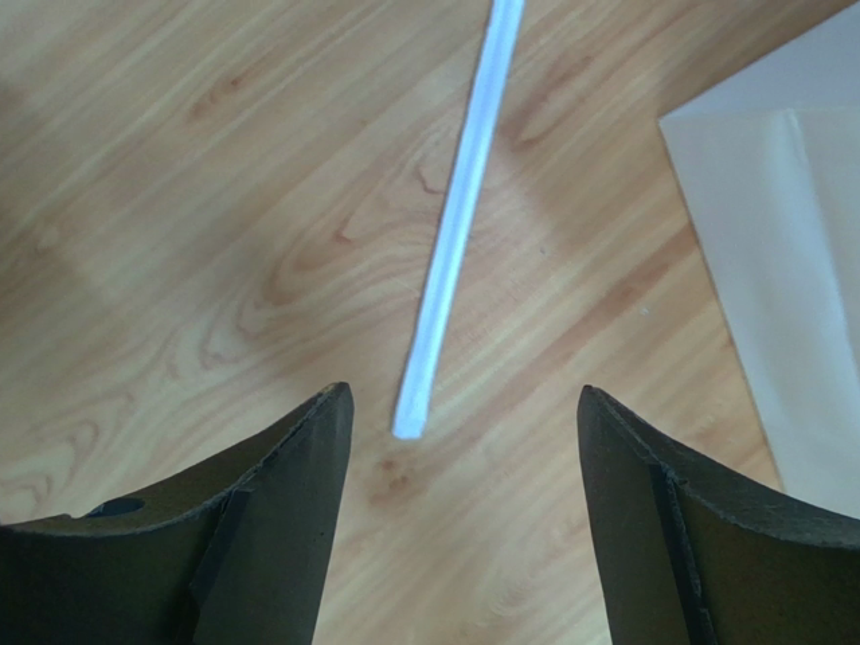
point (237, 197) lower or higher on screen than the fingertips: higher
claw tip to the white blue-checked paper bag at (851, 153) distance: 143 mm
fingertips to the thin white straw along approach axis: 83 mm
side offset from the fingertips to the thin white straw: left 19 mm
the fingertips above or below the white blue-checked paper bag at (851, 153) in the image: below
